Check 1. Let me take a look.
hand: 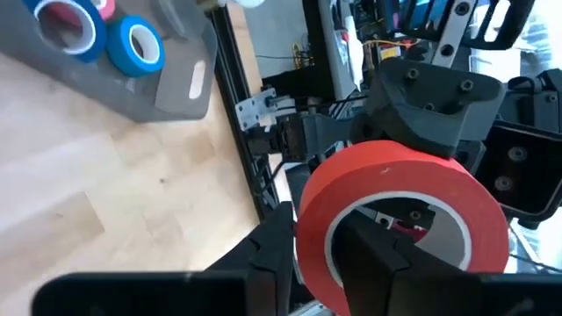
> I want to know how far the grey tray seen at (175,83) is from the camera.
Around 35.9 centimetres.
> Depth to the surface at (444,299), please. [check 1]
It's 4.2 centimetres away.
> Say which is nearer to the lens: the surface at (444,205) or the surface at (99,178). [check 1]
the surface at (444,205)
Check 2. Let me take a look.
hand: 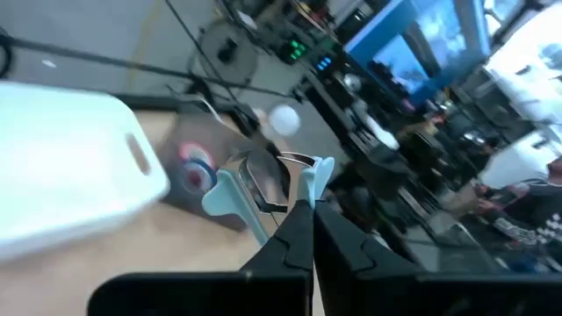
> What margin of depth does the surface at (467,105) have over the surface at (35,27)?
154.0 centimetres farther.
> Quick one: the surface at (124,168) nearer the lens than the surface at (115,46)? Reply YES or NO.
YES.
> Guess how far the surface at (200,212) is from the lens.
The depth is 42.0 centimetres.
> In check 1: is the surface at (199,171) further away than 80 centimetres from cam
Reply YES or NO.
NO.
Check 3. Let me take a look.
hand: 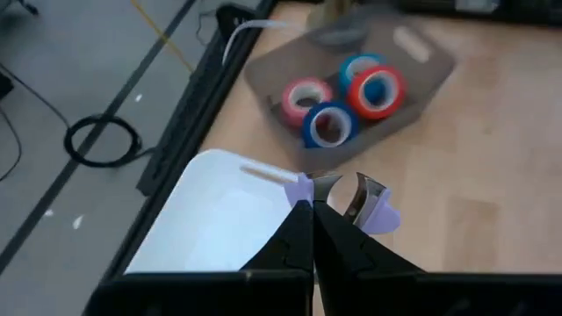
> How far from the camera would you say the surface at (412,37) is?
Approximately 32.9 centimetres.
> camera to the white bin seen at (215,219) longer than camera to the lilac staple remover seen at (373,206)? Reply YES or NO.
YES.
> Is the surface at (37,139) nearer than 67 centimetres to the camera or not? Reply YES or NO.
NO.
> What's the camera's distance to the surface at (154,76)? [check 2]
210.3 centimetres or so.
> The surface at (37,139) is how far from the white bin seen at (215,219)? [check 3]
Estimated: 173.3 centimetres.
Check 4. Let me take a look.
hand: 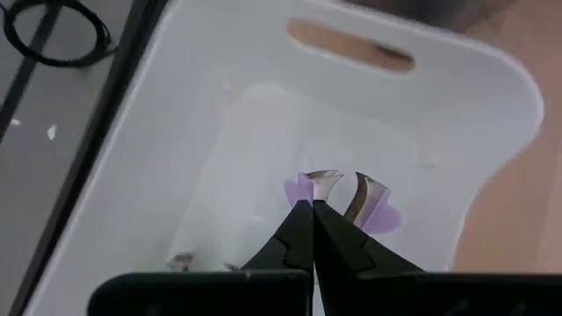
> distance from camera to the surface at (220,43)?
12.6 centimetres from the camera.
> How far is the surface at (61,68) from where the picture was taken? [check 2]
Roughly 149.5 centimetres.
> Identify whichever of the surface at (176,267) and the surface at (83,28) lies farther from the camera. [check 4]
The farther one is the surface at (83,28).
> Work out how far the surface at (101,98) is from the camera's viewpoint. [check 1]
It's about 28.6 centimetres away.
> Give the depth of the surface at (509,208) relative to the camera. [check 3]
29.0 centimetres.
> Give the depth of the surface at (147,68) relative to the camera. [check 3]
The surface at (147,68) sits about 168.7 centimetres away.
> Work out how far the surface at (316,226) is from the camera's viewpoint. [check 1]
Depth: 9.2 centimetres.
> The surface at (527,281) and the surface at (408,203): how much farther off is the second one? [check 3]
That's about 27.1 centimetres.
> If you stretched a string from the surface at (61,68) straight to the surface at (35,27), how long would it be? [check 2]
About 28.8 centimetres.
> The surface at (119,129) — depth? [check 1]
That's 31.5 centimetres.
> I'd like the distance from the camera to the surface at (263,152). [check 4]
Roughly 17.4 centimetres from the viewpoint.
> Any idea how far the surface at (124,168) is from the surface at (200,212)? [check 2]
Close to 12.9 centimetres.
